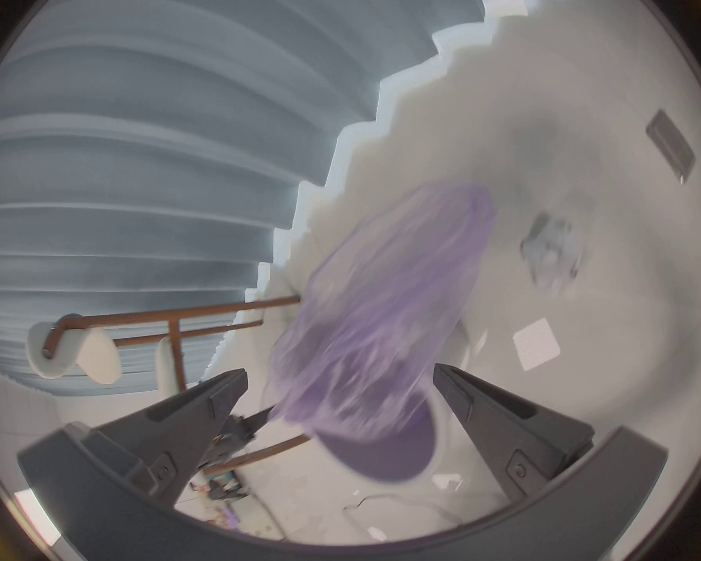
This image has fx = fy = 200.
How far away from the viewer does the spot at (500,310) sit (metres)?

It's about 0.292 metres away.

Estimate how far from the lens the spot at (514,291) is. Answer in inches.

That's 10.9 inches.

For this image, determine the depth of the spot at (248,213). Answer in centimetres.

51.1 centimetres.

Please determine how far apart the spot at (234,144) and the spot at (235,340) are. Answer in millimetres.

They're about 1191 millimetres apart.

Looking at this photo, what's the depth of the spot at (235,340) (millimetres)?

Roughly 1166 millimetres.

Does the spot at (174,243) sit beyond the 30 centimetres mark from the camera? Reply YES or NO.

YES.

